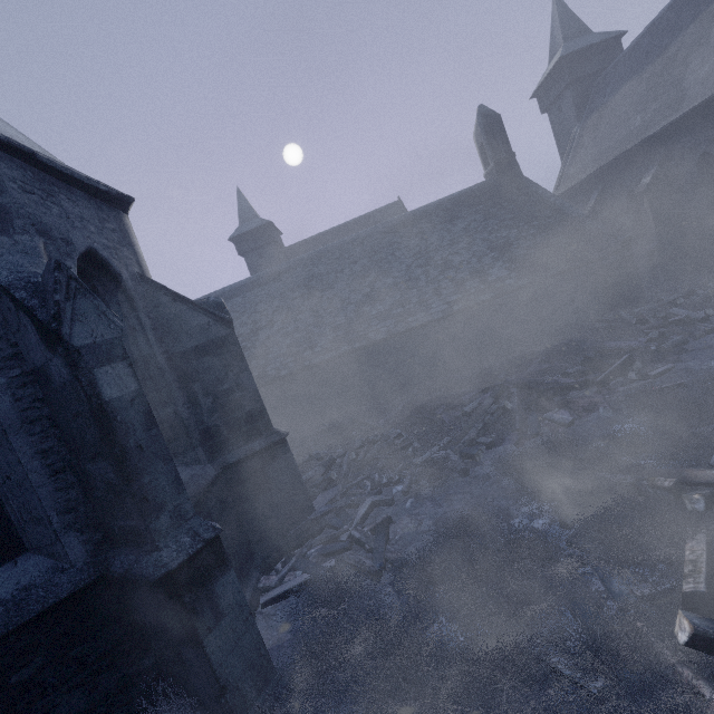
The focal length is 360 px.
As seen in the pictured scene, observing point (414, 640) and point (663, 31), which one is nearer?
point (414, 640)

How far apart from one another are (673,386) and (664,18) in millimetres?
22156

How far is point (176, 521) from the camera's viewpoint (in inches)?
153

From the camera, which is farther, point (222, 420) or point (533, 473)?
point (222, 420)

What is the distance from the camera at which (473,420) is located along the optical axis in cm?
940

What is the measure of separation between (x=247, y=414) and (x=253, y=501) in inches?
66.5

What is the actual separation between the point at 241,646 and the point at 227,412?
391cm

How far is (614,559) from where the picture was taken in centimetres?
433

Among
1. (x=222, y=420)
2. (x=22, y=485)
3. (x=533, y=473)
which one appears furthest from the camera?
(x=222, y=420)

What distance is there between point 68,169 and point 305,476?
26.6 feet

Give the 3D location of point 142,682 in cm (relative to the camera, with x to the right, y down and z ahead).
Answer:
(-240, 363, 399)

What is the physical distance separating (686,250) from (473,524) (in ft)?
64.4

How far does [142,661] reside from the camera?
403 centimetres

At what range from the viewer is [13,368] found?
3877mm

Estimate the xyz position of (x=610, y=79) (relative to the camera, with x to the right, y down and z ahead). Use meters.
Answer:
(15.63, -17.07, 21.98)

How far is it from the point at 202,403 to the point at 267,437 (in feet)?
4.62

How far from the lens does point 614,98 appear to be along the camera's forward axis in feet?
68.6

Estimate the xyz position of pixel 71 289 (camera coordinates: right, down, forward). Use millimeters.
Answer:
(-2869, -679, 3594)

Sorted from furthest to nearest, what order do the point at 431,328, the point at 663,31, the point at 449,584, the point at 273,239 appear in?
the point at 273,239
the point at 663,31
the point at 431,328
the point at 449,584

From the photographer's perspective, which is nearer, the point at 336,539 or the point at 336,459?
the point at 336,539

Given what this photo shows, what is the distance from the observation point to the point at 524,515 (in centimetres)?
574

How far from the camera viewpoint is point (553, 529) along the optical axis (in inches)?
194

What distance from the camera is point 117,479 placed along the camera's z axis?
3678 mm
